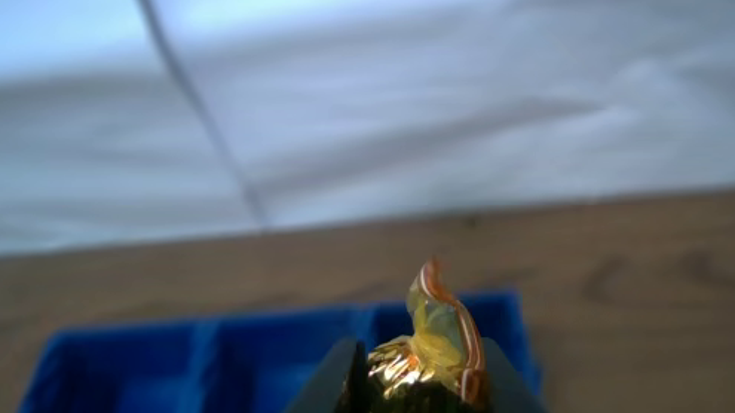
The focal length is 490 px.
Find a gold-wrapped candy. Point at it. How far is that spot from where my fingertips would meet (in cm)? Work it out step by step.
Where the fingertips would meet: at (426, 341), depth ≈ 9.9 cm
Gold-wrapped candy: at (425, 387), depth ≈ 8.1 cm
Forward = object depth − fingertip depth = 8.1 − 9.9 = -1.8 cm
Right of the fingertips ≈ 0.0 cm
Down from the fingertips ≈ 0.2 cm
Total distance = √(forward² + right² + down²) = √((-1.8)² + 0.0² + 0.2²) = 1.8 cm
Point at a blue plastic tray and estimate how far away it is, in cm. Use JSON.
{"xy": [116, 412], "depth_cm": 34.2}
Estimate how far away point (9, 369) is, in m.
0.378
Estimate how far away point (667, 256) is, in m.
0.419
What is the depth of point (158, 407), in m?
0.345
